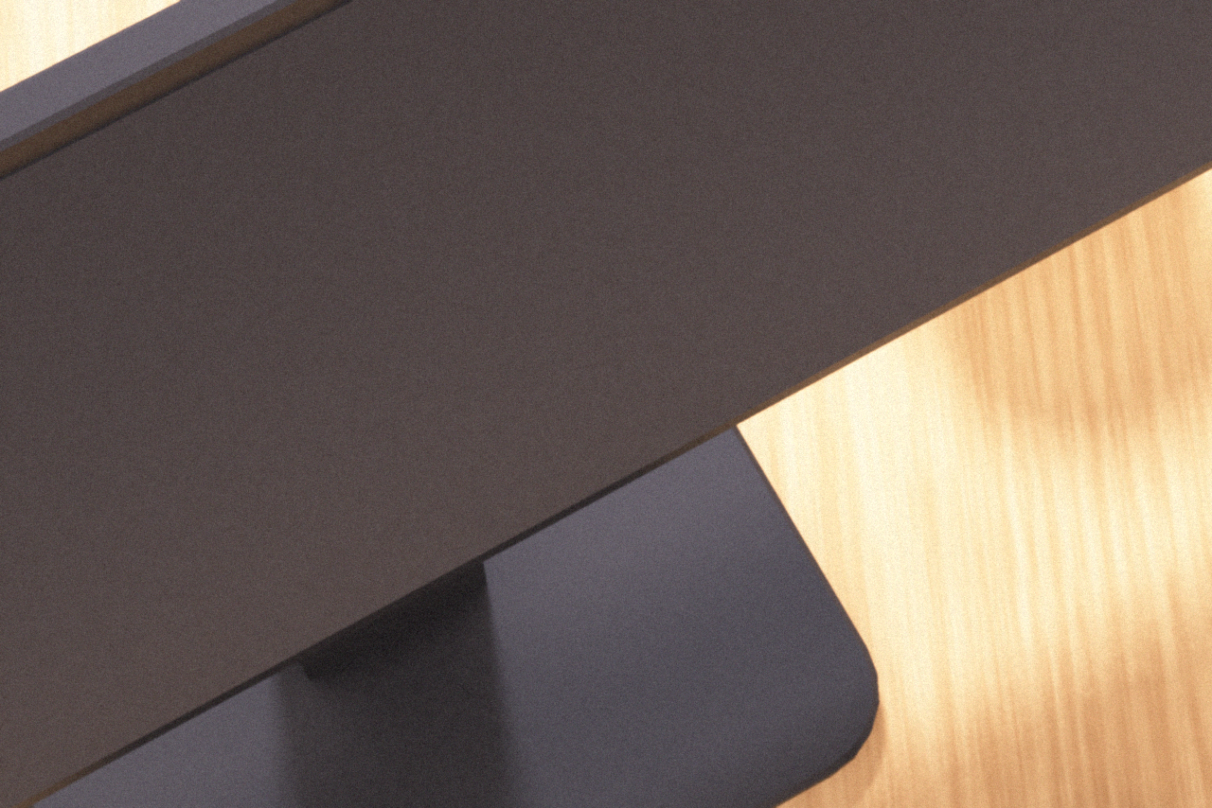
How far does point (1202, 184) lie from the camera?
0.92m

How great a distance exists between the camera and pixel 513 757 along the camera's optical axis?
863mm

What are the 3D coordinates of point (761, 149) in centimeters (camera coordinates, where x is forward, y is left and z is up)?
(61.5, -3.0, 4.9)

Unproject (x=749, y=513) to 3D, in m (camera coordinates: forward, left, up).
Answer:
(0.882, -0.040, -0.030)

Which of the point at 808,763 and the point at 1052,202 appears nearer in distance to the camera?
the point at 1052,202

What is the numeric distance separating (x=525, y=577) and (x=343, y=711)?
62 millimetres

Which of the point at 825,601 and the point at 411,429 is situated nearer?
the point at 411,429

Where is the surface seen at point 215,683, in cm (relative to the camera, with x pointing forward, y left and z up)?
(77.2, 9.4, -6.7)

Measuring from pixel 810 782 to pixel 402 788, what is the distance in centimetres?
11.0

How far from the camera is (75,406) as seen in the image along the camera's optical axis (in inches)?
21.44

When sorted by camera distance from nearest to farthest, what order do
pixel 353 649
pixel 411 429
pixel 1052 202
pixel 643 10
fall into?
pixel 643 10 → pixel 411 429 → pixel 1052 202 → pixel 353 649

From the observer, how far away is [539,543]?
0.88 meters

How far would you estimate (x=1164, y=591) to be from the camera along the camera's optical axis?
0.89m

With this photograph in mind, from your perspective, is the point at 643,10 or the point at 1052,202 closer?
the point at 643,10

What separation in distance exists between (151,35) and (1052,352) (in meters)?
0.50

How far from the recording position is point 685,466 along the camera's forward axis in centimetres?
88.5

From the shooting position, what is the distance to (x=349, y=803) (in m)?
0.86

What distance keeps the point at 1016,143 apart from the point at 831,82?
11.8cm

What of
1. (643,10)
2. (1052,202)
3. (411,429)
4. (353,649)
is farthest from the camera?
(353,649)

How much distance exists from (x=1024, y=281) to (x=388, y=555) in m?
0.24

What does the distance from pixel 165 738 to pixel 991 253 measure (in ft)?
0.86

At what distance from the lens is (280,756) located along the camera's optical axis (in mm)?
864

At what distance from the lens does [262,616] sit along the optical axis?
0.74m
